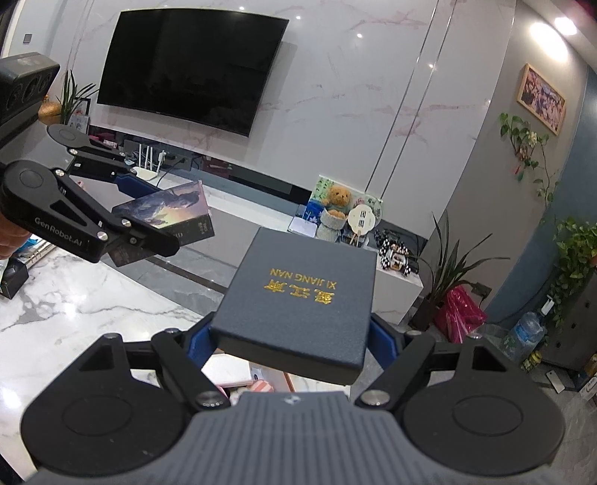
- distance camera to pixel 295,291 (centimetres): 12.2
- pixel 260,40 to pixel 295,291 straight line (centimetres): 149.0
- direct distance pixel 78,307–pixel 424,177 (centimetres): 163.1
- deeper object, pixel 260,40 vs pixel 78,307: pixel 260,40
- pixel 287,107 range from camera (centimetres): 137.0
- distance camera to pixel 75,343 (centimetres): 43.7
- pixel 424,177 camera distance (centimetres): 141.2
